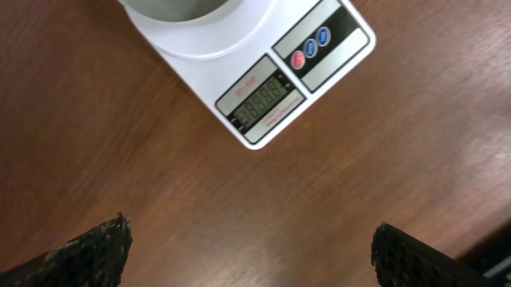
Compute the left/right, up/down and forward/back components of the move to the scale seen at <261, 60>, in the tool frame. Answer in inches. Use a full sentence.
It's 0.2 in to the right, 1.5 in up and 6.8 in forward.
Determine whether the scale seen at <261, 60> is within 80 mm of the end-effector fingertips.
No.
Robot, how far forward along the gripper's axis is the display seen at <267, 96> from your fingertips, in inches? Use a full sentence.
The axial distance from the jaws to the display seen at <267, 96> is 6.5 in.
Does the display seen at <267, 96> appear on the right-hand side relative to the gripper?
Yes.
